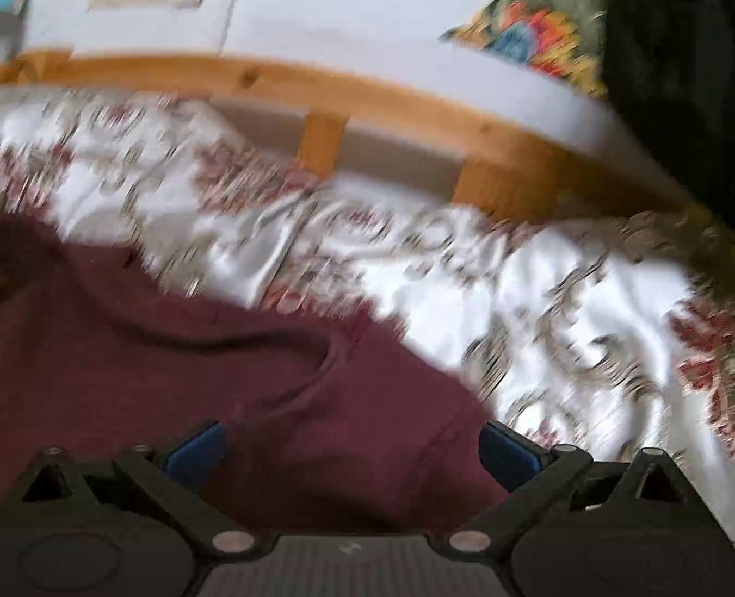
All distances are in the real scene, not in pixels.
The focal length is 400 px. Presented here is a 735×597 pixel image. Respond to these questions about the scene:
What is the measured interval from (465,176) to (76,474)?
451 mm

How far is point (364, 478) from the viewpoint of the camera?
17.9 centimetres

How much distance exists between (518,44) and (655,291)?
35.4 centimetres

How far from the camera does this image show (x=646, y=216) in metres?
0.334

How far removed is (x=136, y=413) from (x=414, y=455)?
0.144 m

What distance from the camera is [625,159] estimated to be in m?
0.446

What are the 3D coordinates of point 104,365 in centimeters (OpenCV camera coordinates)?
(-14.9, 3.6, 19.2)

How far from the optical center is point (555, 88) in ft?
1.419

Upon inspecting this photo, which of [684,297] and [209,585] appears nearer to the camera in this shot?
[209,585]

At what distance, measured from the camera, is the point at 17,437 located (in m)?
0.140

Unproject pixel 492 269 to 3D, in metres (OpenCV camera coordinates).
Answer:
(0.106, -0.025, 0.330)

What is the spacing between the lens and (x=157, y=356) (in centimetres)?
20.6

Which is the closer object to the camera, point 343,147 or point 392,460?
point 392,460

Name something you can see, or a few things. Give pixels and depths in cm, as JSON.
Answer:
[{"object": "bedspread", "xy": [539, 298], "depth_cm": 30.7}]

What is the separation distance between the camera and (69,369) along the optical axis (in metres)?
0.184

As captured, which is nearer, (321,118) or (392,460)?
(392,460)

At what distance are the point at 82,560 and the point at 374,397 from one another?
18.4cm

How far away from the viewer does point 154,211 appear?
0.366 m
